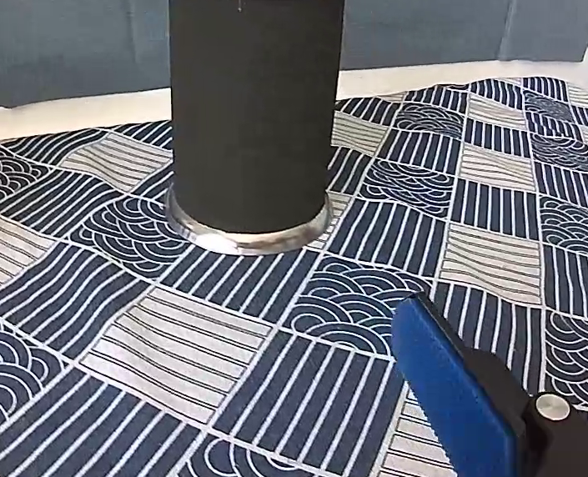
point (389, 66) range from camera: 63.6 centimeters
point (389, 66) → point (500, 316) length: 43.5 centimeters
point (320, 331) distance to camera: 27.5 centimeters
